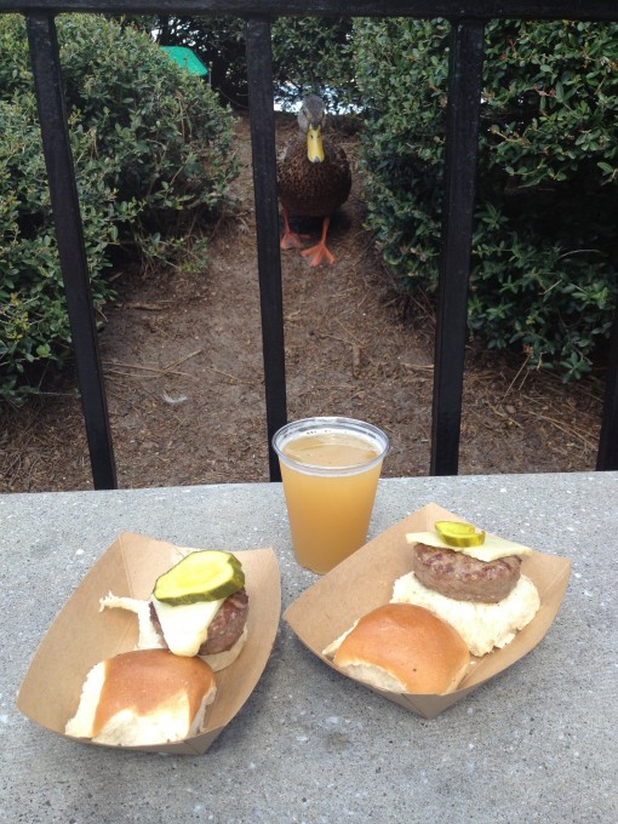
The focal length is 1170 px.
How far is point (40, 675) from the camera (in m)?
0.632
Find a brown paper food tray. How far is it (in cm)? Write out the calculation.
Pixel: (376, 591)
Opposite edges: (291, 604), (555, 613)
Apparent span = √((555 − 291)² + (613 − 604)²) = 264 px
True span ≈ 16.0 cm
Distance from the camera = focal length × true span / apparent span = 1170 × 16.0 / 264 = 70.9 cm
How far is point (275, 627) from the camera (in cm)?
67.7
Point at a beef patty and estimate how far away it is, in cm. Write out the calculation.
Pixel: (465, 574)
Opposite edges: (412, 565), (516, 582)
Apparent span = √((516 − 412)² + (582 − 565)²) = 105 px
True span ≈ 6.1 cm
Distance from the camera = focal length × true span / apparent span = 1170 × 6.1 / 105 = 68.0 cm
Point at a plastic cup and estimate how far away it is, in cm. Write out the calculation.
Pixel: (328, 485)
Opposite edges: (321, 573), (333, 417)
Apparent span = √((333 − 321)² + (573 − 417)²) = 156 px
True span ≈ 10.3 cm
Distance from the camera = focal length × true span / apparent span = 1170 × 10.3 / 156 = 77.2 cm
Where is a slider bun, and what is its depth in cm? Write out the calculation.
Pixel: (143, 699)
Opposite edges: (67, 724), (215, 684)
Apparent span = √((215 − 67)² + (724 − 684)²) = 153 px
True span ≈ 7.9 cm
Distance from the camera = focal length × true span / apparent span = 1170 × 7.9 / 153 = 60.4 cm
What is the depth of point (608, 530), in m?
0.805
